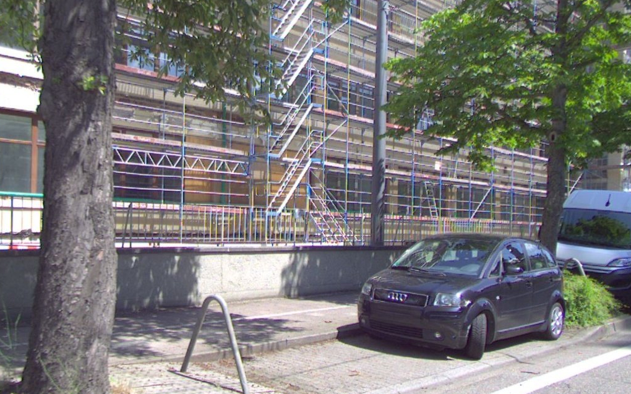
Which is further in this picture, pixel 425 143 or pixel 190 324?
pixel 425 143

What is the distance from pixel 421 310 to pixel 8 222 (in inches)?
525

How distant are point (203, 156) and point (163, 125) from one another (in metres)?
1.86

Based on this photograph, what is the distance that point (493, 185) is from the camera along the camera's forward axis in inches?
1444

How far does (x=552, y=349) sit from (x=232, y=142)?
16442 mm

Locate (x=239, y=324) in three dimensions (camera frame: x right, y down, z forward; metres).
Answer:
(-1.08, 1.74, 8.57)

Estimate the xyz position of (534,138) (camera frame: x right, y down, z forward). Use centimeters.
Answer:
(481, -122, 1504)

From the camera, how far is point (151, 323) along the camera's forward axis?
27.4 ft

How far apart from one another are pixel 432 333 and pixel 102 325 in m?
4.33

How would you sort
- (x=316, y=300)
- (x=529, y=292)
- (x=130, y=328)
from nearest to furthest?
(x=130, y=328), (x=529, y=292), (x=316, y=300)

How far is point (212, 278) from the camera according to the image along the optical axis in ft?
35.3

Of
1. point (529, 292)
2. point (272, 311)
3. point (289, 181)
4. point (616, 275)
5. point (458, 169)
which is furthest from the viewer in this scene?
point (458, 169)

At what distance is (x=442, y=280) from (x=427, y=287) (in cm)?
22

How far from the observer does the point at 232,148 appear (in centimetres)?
2371

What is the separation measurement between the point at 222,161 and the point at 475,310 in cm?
1624

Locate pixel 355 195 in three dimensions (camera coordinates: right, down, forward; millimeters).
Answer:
(1770, -33, 29762)

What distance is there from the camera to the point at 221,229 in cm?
2288

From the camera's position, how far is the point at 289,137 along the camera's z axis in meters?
22.4

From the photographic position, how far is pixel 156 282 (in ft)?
32.1

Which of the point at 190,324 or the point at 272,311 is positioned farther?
the point at 272,311

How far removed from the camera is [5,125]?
18.4m

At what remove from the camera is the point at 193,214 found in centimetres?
2179
